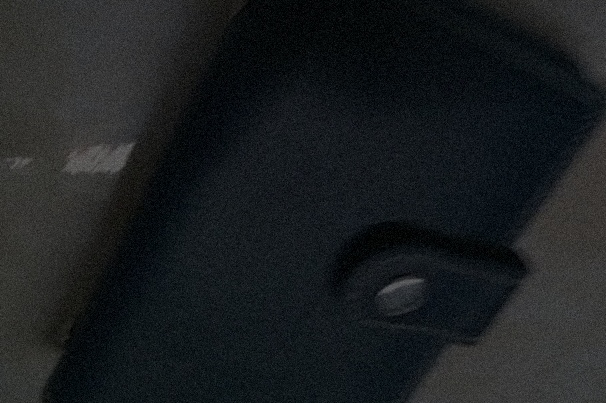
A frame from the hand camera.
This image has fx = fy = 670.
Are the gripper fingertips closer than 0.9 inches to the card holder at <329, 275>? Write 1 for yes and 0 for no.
0
